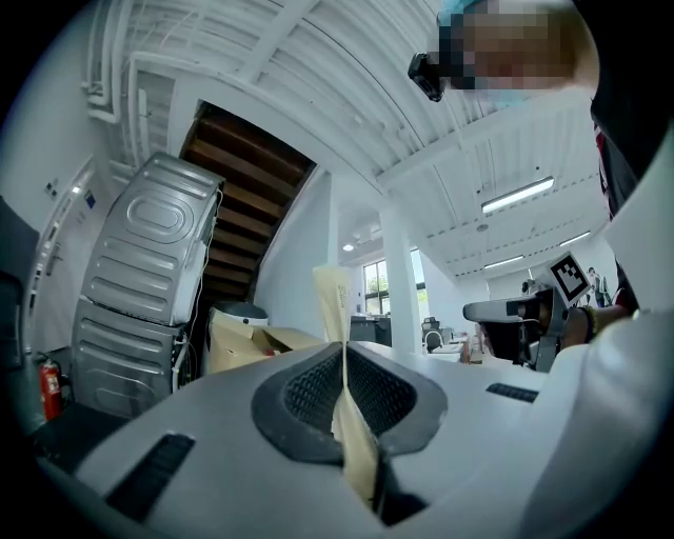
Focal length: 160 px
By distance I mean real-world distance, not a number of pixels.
Q: Estimate the distance that separates pixel column 219, row 144 and pixel column 479, row 259.
A: 595 cm
Q: Estimate the distance that separates pixel column 356, row 175 and pixel column 197, row 203.
A: 138 cm
Q: Estimate the distance that separates pixel column 254, row 219 and pixel column 270, row 199.
A: 29 cm
Q: Guess how far pixel column 197, row 203 is from the lens.
A: 62 cm
Q: Checking: how far is pixel column 219, row 144 from my camera right now?
A: 102 cm
Q: distance camera pixel column 254, row 219
A: 165 cm
Q: i need the depth for pixel column 270, row 199
A: 159 cm
